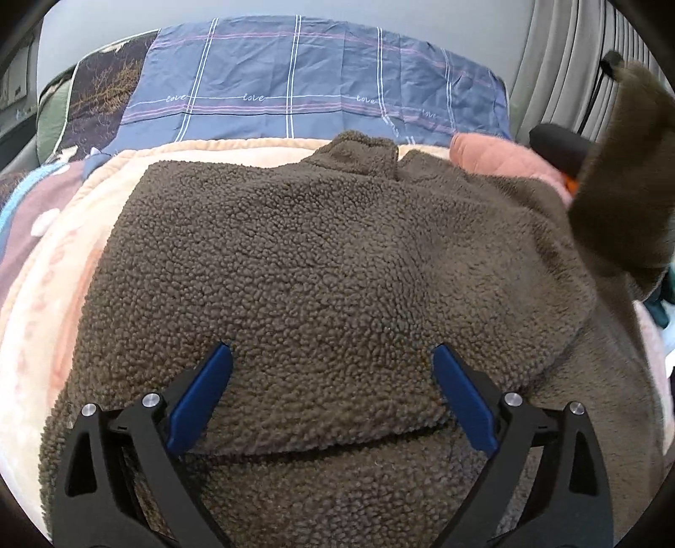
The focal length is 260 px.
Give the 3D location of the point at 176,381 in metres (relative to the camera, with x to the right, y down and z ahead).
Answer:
(-0.056, 0.038, 0.074)

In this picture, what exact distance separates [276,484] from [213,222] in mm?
139

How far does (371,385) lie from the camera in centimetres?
9.9

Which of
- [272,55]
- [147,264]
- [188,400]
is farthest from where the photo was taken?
[272,55]

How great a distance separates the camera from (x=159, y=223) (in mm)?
129

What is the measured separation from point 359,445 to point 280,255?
0.323ft

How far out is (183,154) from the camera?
1.386 feet

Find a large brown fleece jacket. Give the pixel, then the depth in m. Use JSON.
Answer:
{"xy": [328, 261], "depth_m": 0.133}

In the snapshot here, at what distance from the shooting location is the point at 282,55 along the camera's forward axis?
0.608 metres

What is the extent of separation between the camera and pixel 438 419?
0.091 metres

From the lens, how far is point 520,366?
0.330 ft

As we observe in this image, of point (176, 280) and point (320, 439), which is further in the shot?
point (176, 280)

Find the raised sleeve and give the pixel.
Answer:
(619, 177)

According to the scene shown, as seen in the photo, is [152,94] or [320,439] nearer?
[320,439]

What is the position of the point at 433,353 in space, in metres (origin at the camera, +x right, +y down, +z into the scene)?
(0.044, 0.035, 0.106)

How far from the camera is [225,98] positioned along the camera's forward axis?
1.935 ft

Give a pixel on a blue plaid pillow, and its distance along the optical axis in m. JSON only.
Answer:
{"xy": [295, 80], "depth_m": 0.646}

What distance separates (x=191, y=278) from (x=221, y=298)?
0.021 meters

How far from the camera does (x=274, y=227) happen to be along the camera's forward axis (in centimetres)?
14.5

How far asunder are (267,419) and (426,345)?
0.076 m
